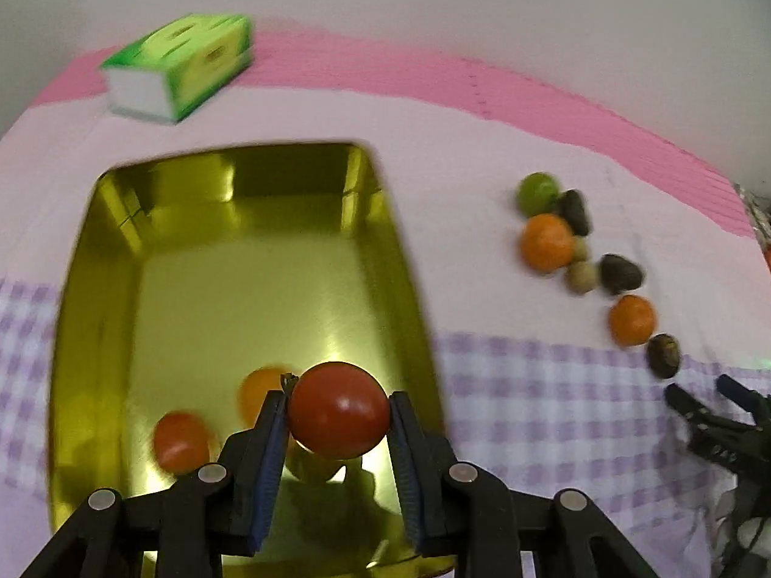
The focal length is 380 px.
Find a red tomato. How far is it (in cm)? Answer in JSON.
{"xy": [339, 410], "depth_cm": 10.5}
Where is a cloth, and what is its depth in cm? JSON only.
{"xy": [554, 380], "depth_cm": 21.0}
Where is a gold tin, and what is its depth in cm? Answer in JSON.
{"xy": [244, 172], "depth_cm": 22.6}
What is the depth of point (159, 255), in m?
0.22
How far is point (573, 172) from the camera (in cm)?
31.3
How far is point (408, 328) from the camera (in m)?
0.18
